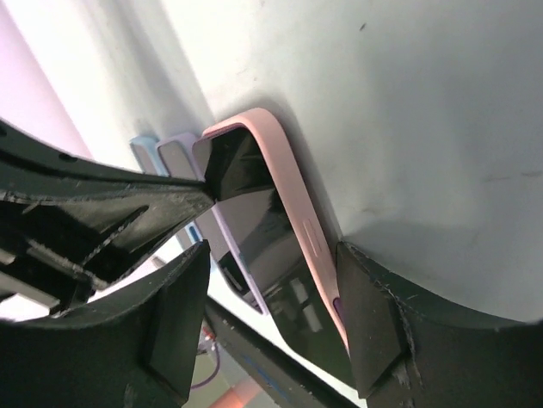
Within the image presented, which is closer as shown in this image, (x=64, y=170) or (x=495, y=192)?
(x=495, y=192)

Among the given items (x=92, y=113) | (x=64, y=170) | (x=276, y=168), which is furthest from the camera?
(x=92, y=113)

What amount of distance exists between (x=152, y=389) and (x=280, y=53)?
11.1 cm

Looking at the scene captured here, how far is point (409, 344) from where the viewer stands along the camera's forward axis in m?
0.07

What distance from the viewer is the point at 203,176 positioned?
0.639 feet

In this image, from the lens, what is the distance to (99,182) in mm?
176

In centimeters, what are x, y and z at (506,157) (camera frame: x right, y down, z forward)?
(5.5, -1.1, 7.7)

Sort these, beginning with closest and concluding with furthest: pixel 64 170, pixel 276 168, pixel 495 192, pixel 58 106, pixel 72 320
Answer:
pixel 72 320, pixel 495 192, pixel 276 168, pixel 64 170, pixel 58 106

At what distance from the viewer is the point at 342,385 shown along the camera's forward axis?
0.23 meters

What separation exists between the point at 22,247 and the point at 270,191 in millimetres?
125

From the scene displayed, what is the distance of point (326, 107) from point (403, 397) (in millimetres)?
88

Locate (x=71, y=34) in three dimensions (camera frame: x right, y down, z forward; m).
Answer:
(-0.219, -0.185, 0.369)

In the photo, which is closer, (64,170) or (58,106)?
(64,170)

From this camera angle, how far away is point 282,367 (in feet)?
1.17

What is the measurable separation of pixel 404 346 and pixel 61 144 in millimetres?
933

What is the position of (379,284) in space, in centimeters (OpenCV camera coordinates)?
(2.9, 2.2, 9.1)

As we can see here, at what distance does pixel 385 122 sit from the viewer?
0.10m

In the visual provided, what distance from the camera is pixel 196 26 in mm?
157

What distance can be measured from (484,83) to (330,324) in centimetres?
12.8

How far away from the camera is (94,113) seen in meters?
0.50

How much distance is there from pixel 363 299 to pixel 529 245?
0.04m

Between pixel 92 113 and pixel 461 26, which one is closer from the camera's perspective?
pixel 461 26

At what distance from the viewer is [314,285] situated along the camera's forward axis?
6.15 inches
